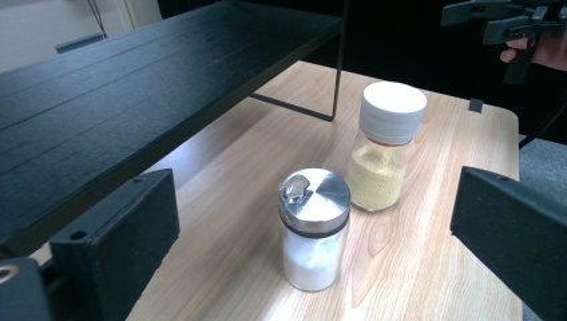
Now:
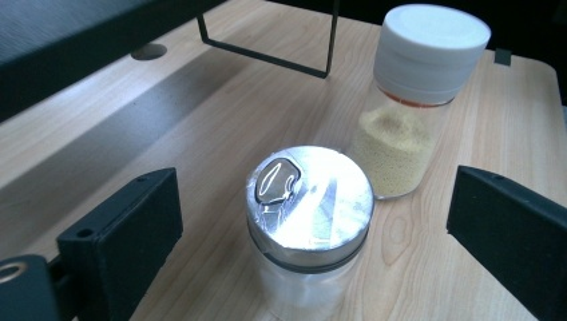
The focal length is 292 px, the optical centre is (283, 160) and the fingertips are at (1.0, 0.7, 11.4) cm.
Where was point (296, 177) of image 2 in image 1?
[307, 185]
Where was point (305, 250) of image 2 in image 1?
[311, 221]
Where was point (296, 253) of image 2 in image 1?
[306, 223]
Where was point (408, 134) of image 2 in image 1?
[385, 164]
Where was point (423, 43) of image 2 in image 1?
[383, 109]
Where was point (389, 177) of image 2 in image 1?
[373, 194]
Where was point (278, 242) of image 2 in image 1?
[297, 217]
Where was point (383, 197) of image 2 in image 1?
[371, 209]
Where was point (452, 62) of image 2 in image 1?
[403, 119]
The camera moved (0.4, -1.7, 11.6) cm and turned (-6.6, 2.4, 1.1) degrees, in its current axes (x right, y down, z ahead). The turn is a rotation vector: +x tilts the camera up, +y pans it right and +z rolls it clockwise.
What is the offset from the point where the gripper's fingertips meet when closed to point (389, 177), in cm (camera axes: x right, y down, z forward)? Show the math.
Match in image 1: (373, 194)
Lens distortion: small
With the camera's turn undone = (373, 194) rotated by (6.6, -2.4, -1.1) degrees = (360, 158)
Parallax in x = 360 − 389 = -29 px
Pixels from centre = 360 − 283 = 77 px
Depth = (focal length × move right − pixels from centre × move ahead) / parallax = (292 × 0.4 − 77 × 11.6) / (-29) = (116.8 − 893.2) / (-29) = -776.4 / (-29) = 26.8 cm
Right of the camera = (x − centre x) × depth / focal length = (389 − 283) × 26.8 / 292 = 9.7 cm
Down from the camera = (y − centre y) × depth / focal length = (177 − 160) × 26.8 / 292 = 1.6 cm
Offset = (right, down, depth) − fingertips = (9.7, 1.6, 26.8) − (1.0, 0.7, 11.4) = (8.7, 0.9, 15.4) cm
Would the fingertips close on that exact spot? no
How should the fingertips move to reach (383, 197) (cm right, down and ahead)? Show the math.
Match in image 1: (371, 209)
Lens distortion: small
With the camera's turn undone = (371, 209) rotated by (6.6, -2.4, -1.1) degrees = (357, 173)
Parallax in x = 357 − 383 = -26 px
Pixels from centre = 357 − 283 = 74 px
Depth = (focal length × move right − pixels from centre × move ahead) / parallax = (292 × 0.4 − 74 × 11.6) / (-26) = (116.8 − 858.4) / (-26) = -741.6 / (-26) = 28.5 cm
Right of the camera = (x − centre x) × depth / focal length = (383 − 283) × 28.5 / 292 = 9.8 cm
Down from the camera = (y − centre y) × depth / focal length = (197 − 160) × 28.5 / 292 = 3.6 cm
Offset = (right, down, depth) − fingertips = (9.8, 3.6, 28.5) − (1.0, 0.7, 11.4) = (8.8, 2.9, 17.1) cm
Would the fingertips close on that exact spot? no
